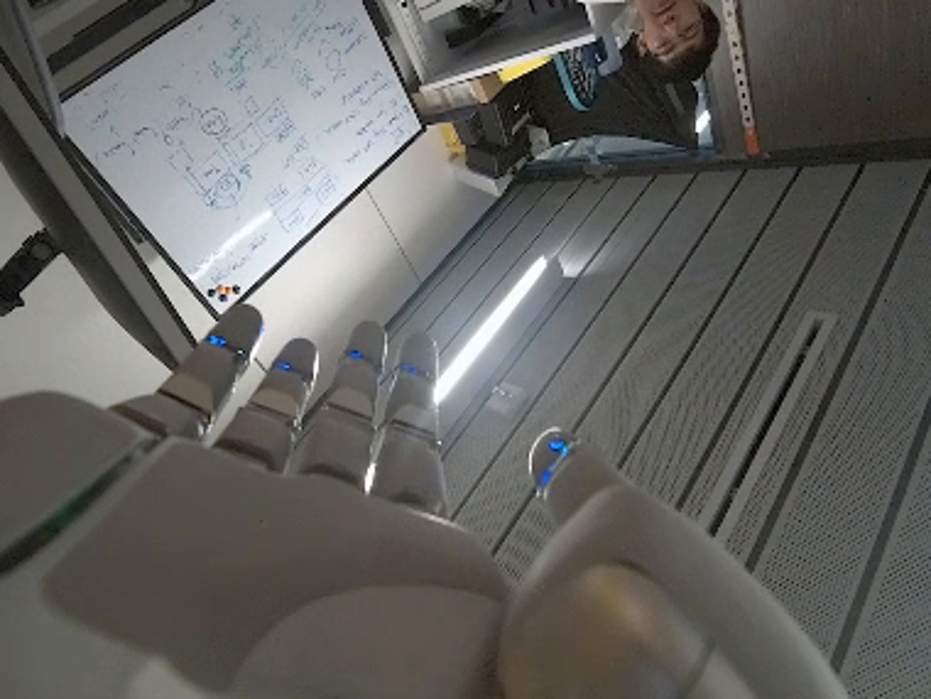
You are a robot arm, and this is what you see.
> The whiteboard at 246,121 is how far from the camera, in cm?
185.3 cm
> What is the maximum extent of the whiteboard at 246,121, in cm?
106.5 cm
